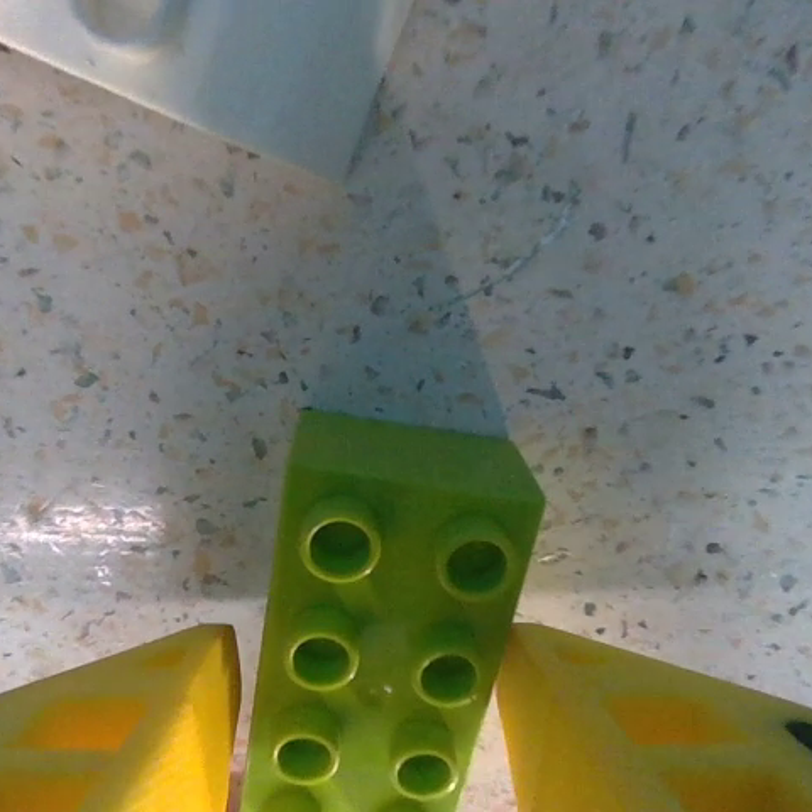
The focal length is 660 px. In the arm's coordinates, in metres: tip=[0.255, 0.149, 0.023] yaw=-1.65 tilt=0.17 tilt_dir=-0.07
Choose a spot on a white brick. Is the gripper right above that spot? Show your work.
White brick: pixel (237, 68)
Spot straight below the gripper: (367, 658)
Offset right in the picture ≈ -0.013 m
Offset up in the picture ≈ 0.074 m
Picture right, in the arm's axes = (cos(yaw), sin(yaw)) = (cos(-1.65), sin(-1.65)) = (-0.079, -0.997)
Picture up, in the arm's axes = (-sin(yaw), cos(yaw)) = (0.997, -0.079)
Move = offset right * picture right + offset up * picture up = -0.013 * (-0.079, -0.997) + 0.074 * (0.997, -0.079) = (0.075, 0.007) m
Target = tip + move = (0.255, 0.149) + (0.075, 0.007) = (0.330, 0.156) m
Length of the move = sqrt(0.075^2 + 0.007^2) = 0.075 m
Lined up (within 0.02 m)? 0.075 >= 0.02, so no
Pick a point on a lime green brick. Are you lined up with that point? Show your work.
Lime green brick: pixel (398, 592)
Spot straight below the gripper: (367, 658)
Offset right in the picture ≈ 0.004 m
Offset up in the picture ≈ 0.014 m
Picture right, in the arm's axes = (cos(yaw), sin(yaw)) = (cos(-1.65), sin(-1.65)) = (-0.079, -0.997)
Picture up, in the arm's axes = (-sin(yaw), cos(yaw)) = (0.997, -0.079)
Move = offset right * picture right + offset up * picture up = 0.004 * (-0.079, -0.997) + 0.014 * (0.997, -0.079) = (0.014, -0.005) m
Target = tip + move = (0.255, 0.149) + (0.014, -0.005) = (0.269, 0.144) m
Length of the move = sqrt(0.014^2 + (-0.005)^2) = 0.015 m
Lined up (within 0.02 m)? 0.015 < 0.02, so yes
